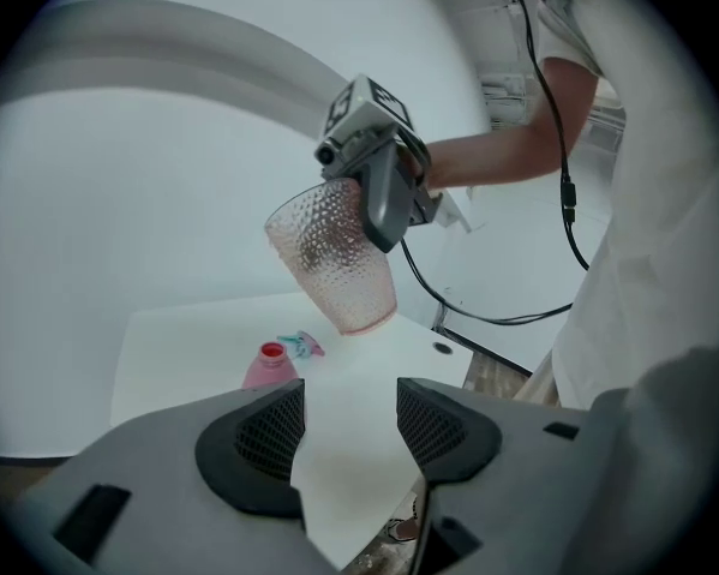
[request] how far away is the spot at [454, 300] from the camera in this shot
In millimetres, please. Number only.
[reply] 2450
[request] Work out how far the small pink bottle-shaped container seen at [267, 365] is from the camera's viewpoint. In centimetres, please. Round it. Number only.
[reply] 15
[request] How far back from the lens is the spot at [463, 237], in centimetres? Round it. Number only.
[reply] 233
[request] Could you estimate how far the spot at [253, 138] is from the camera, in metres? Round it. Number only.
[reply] 0.41
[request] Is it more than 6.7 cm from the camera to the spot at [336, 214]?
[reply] yes
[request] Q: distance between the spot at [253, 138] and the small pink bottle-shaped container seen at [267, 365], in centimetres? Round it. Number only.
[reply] 63
